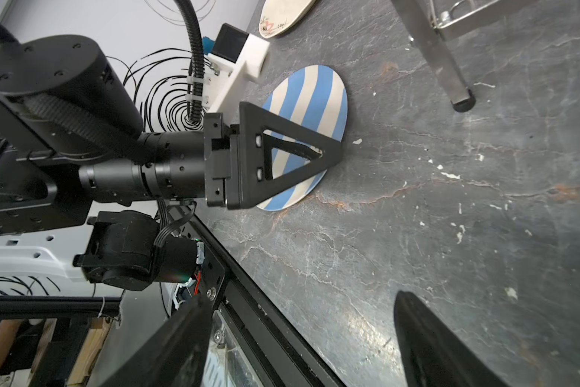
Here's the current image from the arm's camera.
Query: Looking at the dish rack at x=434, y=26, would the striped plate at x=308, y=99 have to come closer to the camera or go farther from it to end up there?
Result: closer
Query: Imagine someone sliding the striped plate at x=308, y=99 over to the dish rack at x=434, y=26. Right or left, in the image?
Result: right
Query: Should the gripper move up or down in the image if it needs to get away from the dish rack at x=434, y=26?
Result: down
